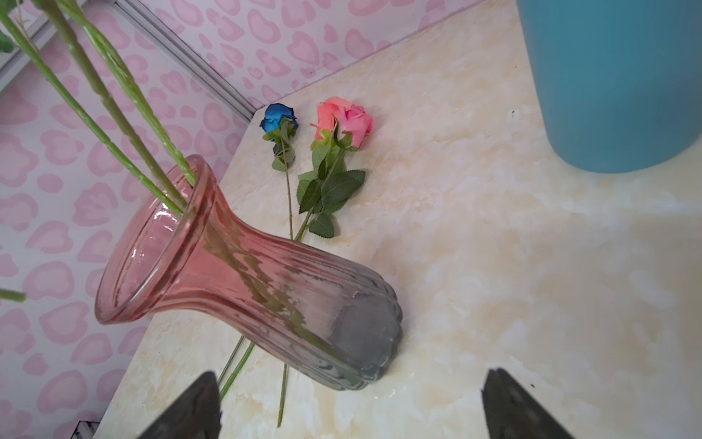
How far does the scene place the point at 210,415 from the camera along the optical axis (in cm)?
9.0

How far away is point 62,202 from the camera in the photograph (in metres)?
0.617

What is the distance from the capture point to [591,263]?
0.763 ft

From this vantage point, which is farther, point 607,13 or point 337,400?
point 337,400

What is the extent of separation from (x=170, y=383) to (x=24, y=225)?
39.2cm

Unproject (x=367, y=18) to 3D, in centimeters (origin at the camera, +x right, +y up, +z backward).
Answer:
(2.9, 33.7, -56.3)

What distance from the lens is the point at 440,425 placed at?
0.248m

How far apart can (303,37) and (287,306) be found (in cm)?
57.9

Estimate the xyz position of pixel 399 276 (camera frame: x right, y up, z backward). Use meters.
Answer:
(0.049, -0.054, -0.329)

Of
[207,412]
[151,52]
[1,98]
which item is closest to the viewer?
[207,412]

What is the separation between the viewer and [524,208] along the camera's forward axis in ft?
0.921

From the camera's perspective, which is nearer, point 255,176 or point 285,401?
point 285,401

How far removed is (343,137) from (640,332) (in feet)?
1.150

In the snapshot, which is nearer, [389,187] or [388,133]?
[389,187]

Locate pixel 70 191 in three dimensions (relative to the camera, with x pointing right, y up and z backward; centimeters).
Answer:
(-54.7, 5.2, -62.6)

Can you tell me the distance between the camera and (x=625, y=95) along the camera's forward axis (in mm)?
190

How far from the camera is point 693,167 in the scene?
220 millimetres

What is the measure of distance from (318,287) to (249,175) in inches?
19.21

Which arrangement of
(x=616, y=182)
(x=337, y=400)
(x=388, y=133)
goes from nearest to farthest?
(x=616, y=182) < (x=337, y=400) < (x=388, y=133)

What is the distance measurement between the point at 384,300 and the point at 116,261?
0.201 meters

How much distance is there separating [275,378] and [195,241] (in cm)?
26.2

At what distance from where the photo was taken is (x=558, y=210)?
10.33 inches

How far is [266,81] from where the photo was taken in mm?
783
